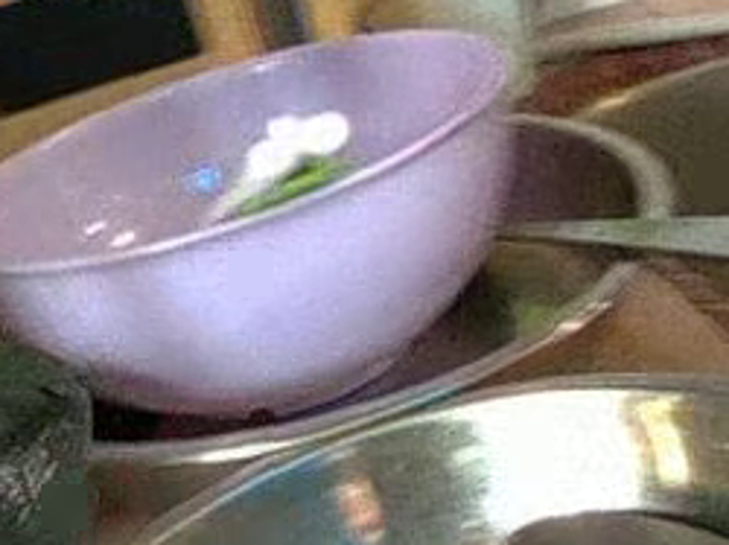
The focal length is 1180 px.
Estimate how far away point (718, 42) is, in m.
0.489
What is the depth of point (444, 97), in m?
0.321
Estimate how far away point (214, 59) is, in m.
0.374
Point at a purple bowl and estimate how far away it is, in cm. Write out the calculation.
Position in the image: (281, 307)
Edges: (7, 323), (508, 156)
Apparent size = sqrt((508 - 7)^2 + (323 - 156)^2) = 528 px
Real size ≈ 11.9 cm
Depth = focal length * real size / apparent size = 1180 * 11.9 / 528 = 26.6 cm
